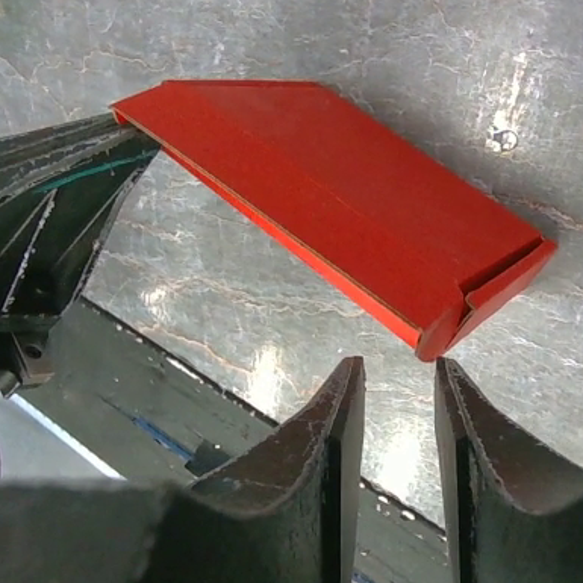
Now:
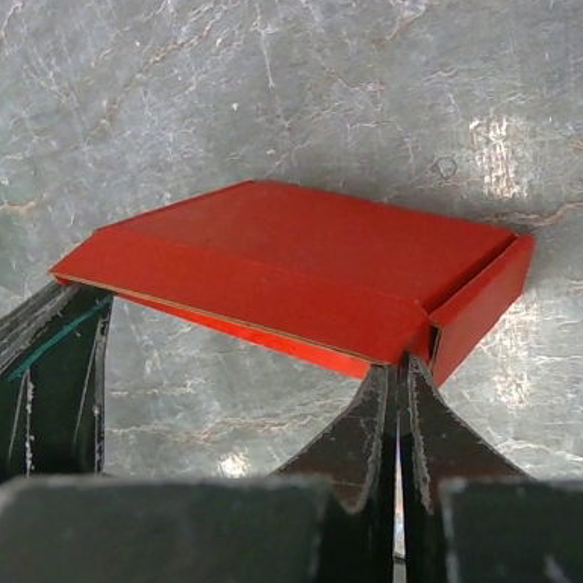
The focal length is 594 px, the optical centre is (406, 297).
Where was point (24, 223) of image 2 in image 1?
[53, 7]
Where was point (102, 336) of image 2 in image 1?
[131, 183]
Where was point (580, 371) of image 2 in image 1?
[549, 363]
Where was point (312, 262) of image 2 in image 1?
[368, 195]
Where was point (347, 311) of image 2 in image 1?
[391, 257]
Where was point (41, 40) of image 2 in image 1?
out of view
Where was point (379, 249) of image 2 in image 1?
[427, 201]
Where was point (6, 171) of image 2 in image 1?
out of view
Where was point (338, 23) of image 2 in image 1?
out of view
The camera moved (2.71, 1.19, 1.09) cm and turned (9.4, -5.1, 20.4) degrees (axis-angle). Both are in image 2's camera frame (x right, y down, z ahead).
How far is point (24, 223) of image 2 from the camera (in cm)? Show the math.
Match in image 1: (53, 7)
Lens distortion: small
Without the rotation = (53, 7) rotated by (-9.4, 5.1, -20.4) degrees = (80, 245)
Disparity in x = 80 - 24 = 56 px
Pixels from centre = 80 - 406 = -326 px
Depth = (focal length * move right - pixels from centre * move ahead) / disparity = (594 * 2.71 - (-326) * 1.09) / 56 = (1609.74 - (-355.34)) / 56 = 1965.08 / 56 = 35.1 cm
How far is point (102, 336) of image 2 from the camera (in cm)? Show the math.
Match in image 1: (131, 183)
Lens distortion: small
Without the rotation = (131, 183) rotated by (-9.4, 5.1, -20.4) degrees = (189, 371)
Disparity in x = 189 - 102 = 87 px
Pixels from centre = 189 - 406 = -217 px
Depth = (focal length * move right - pixels from centre * move ahead) / disparity = (594 * 2.71 - (-217) * 1.09) / 87 = (1609.74 - (-236.53)) / 87 = 1846.27 / 87 = 21.2 cm
